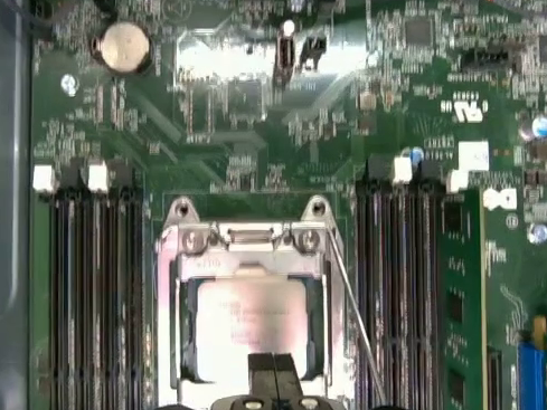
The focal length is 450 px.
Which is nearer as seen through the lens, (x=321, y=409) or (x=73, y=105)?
(x=321, y=409)

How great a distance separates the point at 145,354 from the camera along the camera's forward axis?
17.8cm

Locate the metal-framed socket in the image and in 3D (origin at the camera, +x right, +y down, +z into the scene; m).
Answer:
(171, 284), at (-0.041, 0.032, 0.176)

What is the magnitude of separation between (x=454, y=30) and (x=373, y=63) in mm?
38

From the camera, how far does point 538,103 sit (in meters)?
0.193

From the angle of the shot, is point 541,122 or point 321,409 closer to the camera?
point 321,409

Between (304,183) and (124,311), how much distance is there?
8.9cm

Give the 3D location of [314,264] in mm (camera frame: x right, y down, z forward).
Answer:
(16, 23, 179)

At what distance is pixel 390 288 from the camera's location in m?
0.184

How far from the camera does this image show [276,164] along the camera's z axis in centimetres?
18.4

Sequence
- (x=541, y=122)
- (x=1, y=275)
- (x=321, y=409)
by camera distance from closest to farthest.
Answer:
(x=321, y=409) < (x=1, y=275) < (x=541, y=122)

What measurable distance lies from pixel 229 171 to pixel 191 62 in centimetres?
4.8

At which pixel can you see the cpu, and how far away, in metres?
(251, 313), 0.175 metres

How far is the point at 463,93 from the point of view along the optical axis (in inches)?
7.50

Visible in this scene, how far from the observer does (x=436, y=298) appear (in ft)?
0.605

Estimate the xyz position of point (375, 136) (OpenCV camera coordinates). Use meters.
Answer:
(0.042, -0.029, 0.187)

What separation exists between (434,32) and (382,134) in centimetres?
5.0

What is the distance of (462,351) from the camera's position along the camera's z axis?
169 mm

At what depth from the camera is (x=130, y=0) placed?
0.179m
